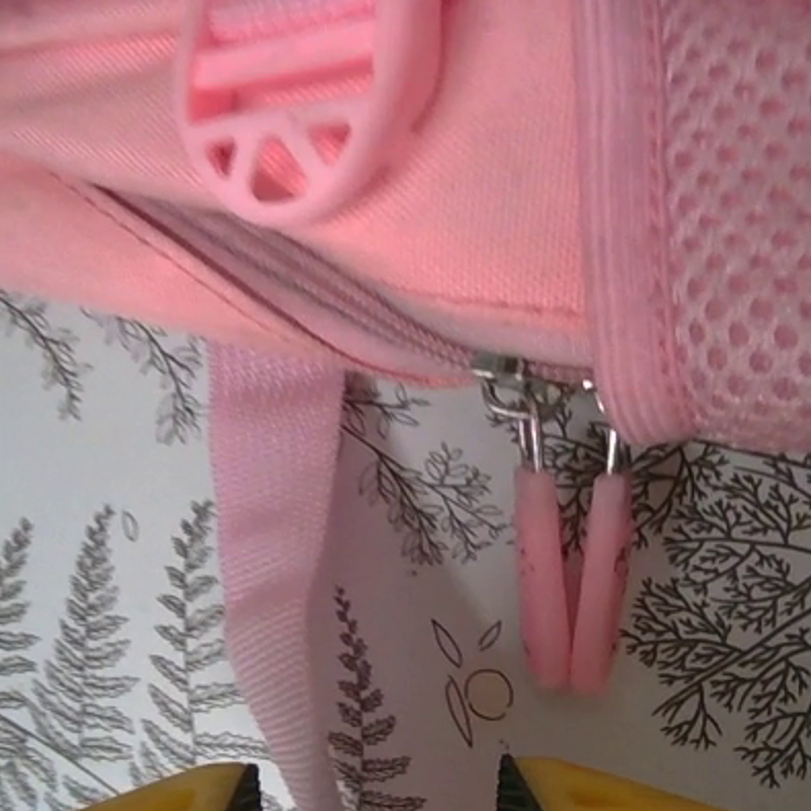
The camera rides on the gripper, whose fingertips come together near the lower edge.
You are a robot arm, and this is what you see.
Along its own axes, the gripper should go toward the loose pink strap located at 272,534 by 1.6 centimetres left and 1.1 centimetres up.
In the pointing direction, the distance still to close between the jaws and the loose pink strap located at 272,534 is 4.4 centimetres.
